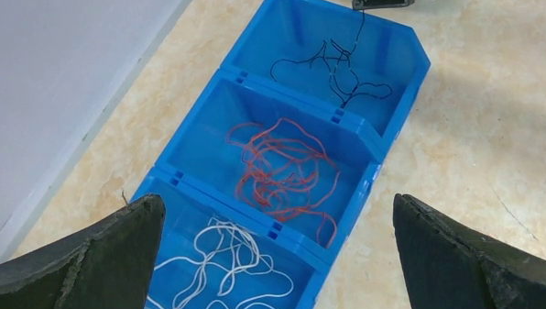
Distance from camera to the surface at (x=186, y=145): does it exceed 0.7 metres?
No
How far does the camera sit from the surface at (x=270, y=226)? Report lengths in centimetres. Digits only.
43.1
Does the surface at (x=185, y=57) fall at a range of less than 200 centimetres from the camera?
Yes
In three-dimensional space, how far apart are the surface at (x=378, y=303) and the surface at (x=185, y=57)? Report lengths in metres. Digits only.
0.490
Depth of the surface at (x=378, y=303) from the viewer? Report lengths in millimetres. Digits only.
487
